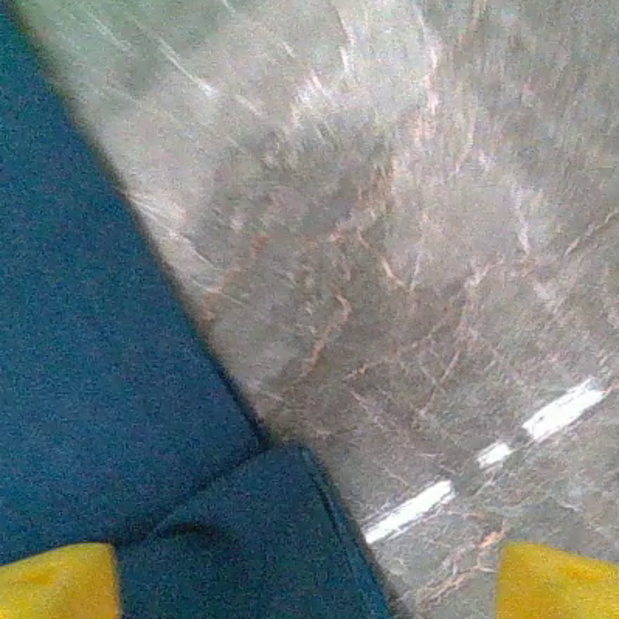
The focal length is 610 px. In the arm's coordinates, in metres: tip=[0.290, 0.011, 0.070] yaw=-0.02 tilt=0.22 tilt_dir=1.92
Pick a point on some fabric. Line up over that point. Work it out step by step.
Fabric: pixel (16, 396)
Spot straight below the gripper: (320, 462)
Offset right in the image ≈ -0.073 m
Offset up in the image ≈ 0.011 m
Image right, in the arm's axes = (cos(yaw), sin(yaw)) = (cos(-0.02), sin(-0.02)) = (1.000, -0.020)
Image up, in the arm's axes = (-sin(yaw), cos(yaw)) = (0.020, 1.000)
Move = offset right × image right + offset up × image up = -0.073 × (1.000, -0.020) + 0.011 × (0.020, 1.000) = (-0.073, 0.012) m
New position = tip + move = (0.290, 0.011) + (-0.073, 0.012) = (0.217, 0.023) m
Distance to move = √((-0.073)² + 0.012²) = 0.074 m
Lined up to begin with (within 0.02 m)? 0.074 ≥ 0.02, so no
